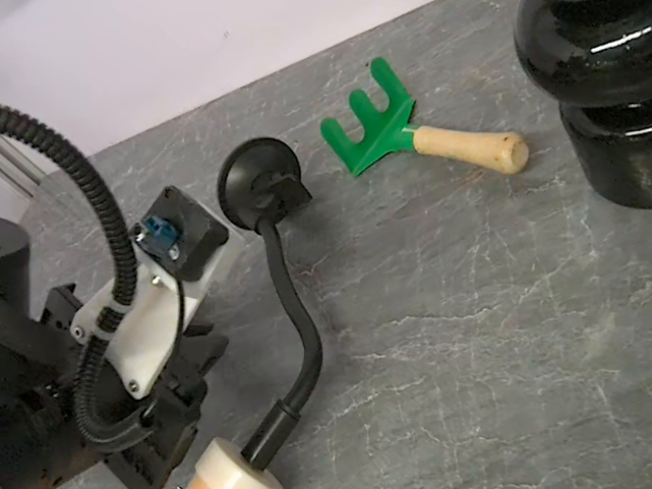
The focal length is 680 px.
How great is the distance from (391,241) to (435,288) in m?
0.056

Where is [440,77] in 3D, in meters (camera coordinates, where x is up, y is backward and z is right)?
(0.110, -0.512, 0.084)

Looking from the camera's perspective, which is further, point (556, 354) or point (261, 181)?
point (261, 181)

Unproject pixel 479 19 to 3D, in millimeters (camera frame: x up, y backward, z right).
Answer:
(153, -528, 114)

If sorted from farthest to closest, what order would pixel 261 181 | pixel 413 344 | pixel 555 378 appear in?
pixel 261 181 > pixel 413 344 > pixel 555 378

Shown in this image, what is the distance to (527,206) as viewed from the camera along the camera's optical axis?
0.392 meters

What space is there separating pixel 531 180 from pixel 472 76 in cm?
11.7

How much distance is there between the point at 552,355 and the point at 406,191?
166 millimetres

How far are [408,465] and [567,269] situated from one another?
123 mm

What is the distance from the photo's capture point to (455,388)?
0.346m

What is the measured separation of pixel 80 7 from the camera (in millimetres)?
707

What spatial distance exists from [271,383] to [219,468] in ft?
0.271

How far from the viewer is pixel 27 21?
2.419 ft

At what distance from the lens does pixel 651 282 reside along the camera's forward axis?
321mm

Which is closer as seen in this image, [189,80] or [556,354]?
[556,354]

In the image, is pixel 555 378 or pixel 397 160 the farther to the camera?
pixel 397 160

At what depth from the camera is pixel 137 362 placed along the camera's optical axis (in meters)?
0.302

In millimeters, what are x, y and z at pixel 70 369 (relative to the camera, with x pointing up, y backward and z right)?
(-50, -287, -109)

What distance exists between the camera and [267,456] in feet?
1.205

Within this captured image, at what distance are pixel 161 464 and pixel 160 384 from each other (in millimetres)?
38

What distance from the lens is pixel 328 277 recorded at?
1.493 ft

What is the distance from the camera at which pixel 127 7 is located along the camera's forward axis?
69.1 centimetres

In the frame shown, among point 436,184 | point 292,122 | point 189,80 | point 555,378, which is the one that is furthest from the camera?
point 189,80
